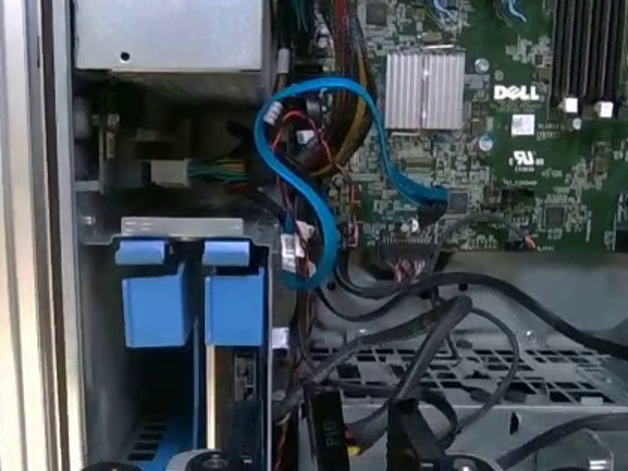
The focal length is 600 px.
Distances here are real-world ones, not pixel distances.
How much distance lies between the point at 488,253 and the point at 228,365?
0.212 meters

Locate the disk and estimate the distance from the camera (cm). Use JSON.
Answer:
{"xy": [235, 311], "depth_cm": 21.4}

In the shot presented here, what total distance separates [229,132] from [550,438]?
0.725ft

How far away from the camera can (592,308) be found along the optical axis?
1.267ft

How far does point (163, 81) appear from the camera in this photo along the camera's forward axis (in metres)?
0.216

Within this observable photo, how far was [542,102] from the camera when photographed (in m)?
0.354

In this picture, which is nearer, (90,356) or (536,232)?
(90,356)

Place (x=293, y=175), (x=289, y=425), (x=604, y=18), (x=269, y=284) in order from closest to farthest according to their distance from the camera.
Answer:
(x=269, y=284)
(x=293, y=175)
(x=289, y=425)
(x=604, y=18)

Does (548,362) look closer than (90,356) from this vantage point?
No

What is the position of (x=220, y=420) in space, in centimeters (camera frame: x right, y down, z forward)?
(-3.5, 7.0, 21.9)

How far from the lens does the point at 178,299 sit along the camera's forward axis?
0.212 meters

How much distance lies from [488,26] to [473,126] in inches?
2.26

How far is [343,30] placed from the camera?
26.8 cm

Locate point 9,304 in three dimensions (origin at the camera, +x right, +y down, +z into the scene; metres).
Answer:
(-0.186, 0.042, 0.350)

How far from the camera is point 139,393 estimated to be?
0.969 feet

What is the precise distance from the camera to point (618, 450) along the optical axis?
0.294 meters

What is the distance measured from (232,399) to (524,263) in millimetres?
231

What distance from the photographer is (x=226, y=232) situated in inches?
8.29
